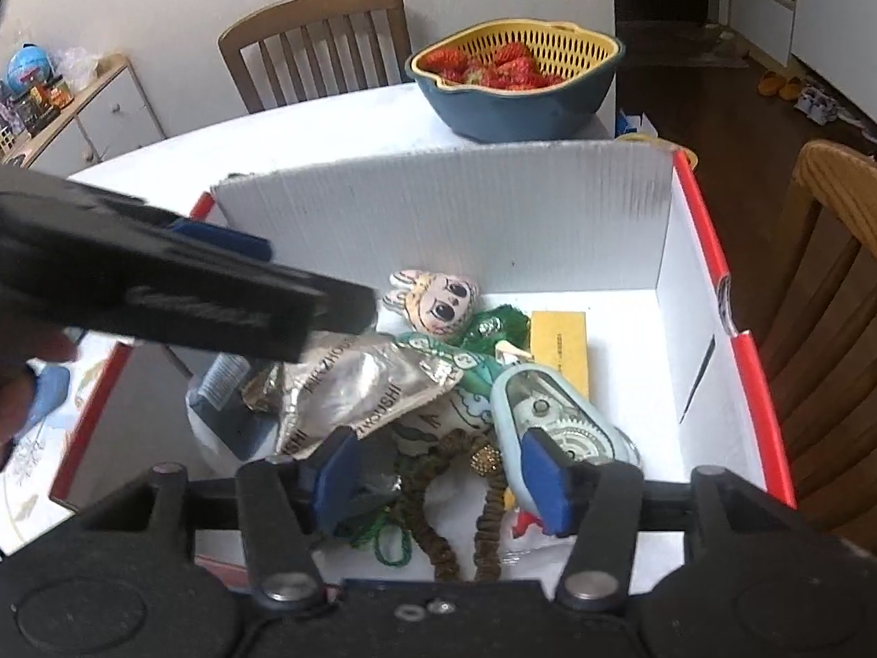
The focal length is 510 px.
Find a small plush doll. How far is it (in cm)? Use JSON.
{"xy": [436, 304], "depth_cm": 30.0}
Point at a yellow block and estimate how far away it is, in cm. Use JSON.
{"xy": [558, 335], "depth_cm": 26.7}
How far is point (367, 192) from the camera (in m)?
0.287
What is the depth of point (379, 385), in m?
0.242
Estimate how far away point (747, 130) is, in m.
1.699
